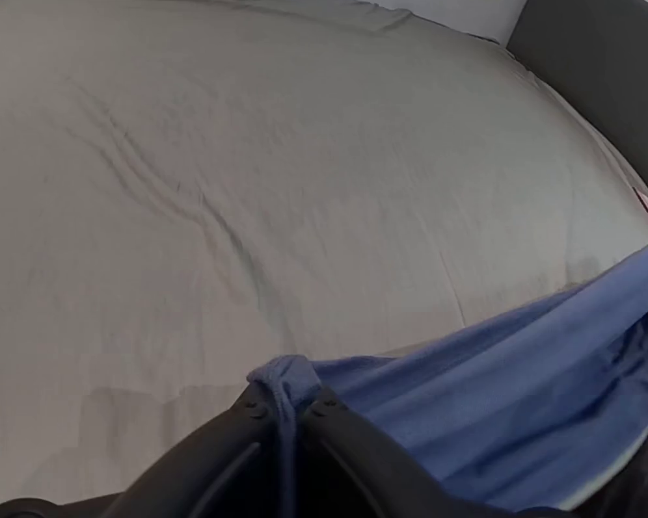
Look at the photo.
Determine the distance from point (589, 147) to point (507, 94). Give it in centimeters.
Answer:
29.8
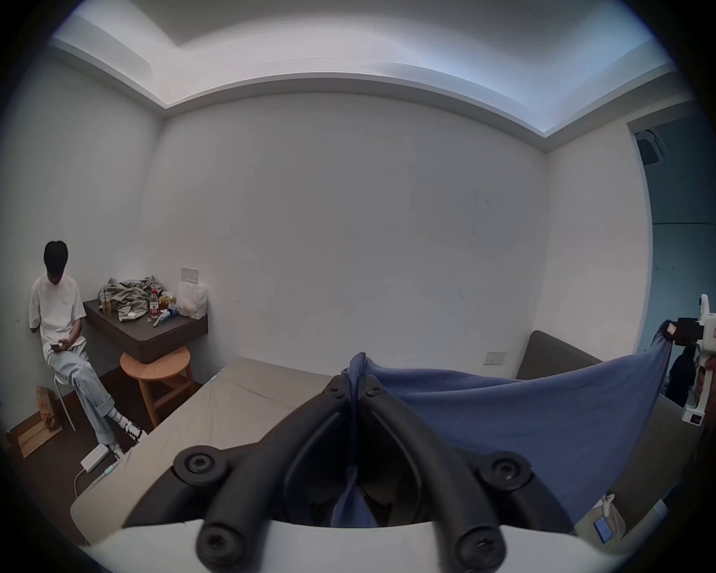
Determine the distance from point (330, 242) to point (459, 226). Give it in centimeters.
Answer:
76.7
